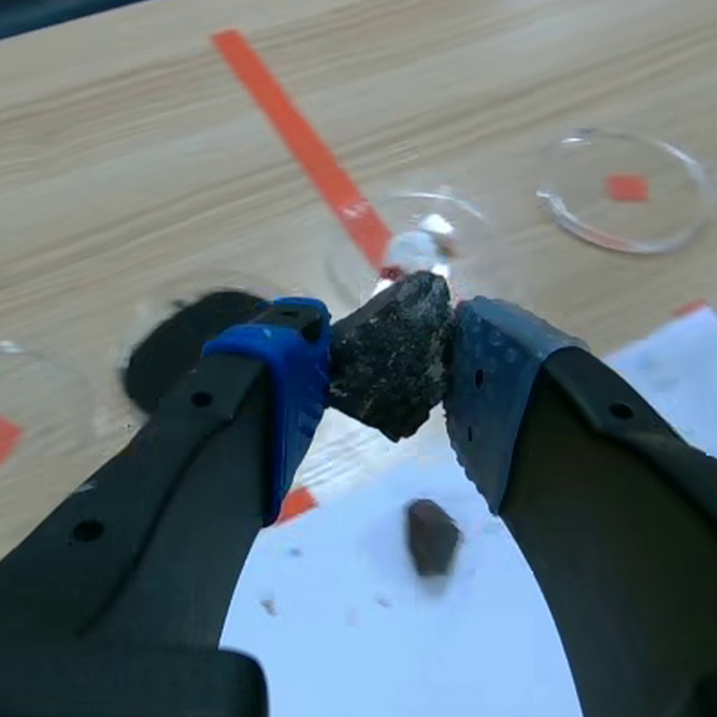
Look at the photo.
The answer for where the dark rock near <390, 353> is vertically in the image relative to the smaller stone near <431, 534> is up.
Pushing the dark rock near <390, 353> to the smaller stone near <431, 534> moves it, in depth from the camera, farther
